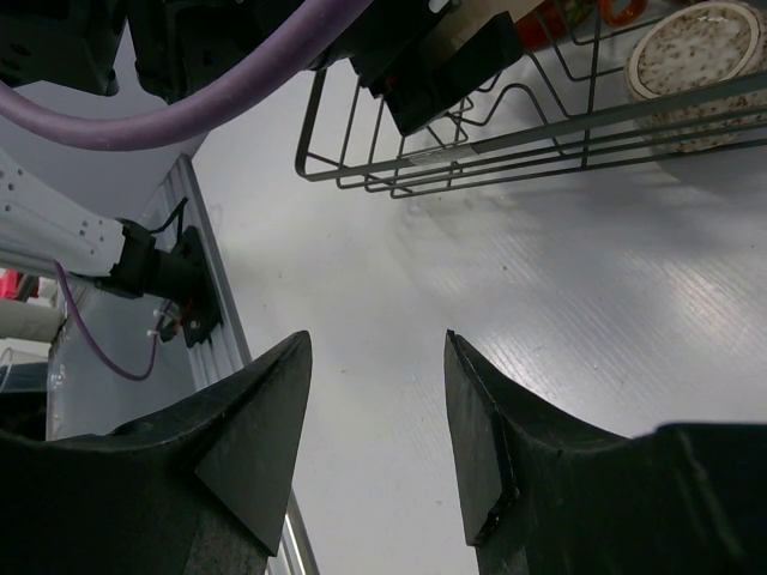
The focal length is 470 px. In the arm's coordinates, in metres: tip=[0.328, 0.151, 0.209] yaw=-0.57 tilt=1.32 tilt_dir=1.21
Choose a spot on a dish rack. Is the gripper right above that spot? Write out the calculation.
Dish rack: at (573, 84)
Going straight down, the gripper lands at: (588, 405)
Error right in the image ≈ 0.026 m, after correcting for the viewing angle (in raw pixels, the point is left of the landing spot)
Error up in the image ≈ 0.236 m
Image right, in the arm's axes = (cos(yaw), sin(yaw)) = (cos(-0.57), sin(-0.57)) = (0.842, -0.540)
Image up, in the arm's axes = (-sin(yaw), cos(yaw)) = (0.540, 0.842)
Move = error right × image right + error up × image up = 0.026 × (0.842, -0.540) + 0.236 × (0.540, 0.842) = (0.149, 0.185) m
New position = tip + move = (0.328, 0.151) + (0.149, 0.185) = (0.477, 0.336) m
Length of the move = √(0.149² + 0.185²) = 0.238 m
Lined up (within 0.02 m)? 0.238 ≥ 0.02, so no
